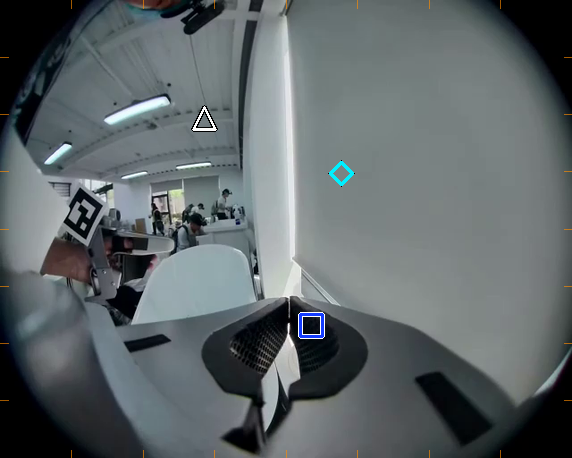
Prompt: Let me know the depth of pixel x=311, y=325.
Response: 0.08 metres, roughly.

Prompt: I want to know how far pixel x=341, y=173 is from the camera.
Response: 0.31 metres or so.

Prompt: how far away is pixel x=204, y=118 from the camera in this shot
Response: Around 2.09 metres.

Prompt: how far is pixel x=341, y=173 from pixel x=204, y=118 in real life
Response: It's about 3.38 metres.

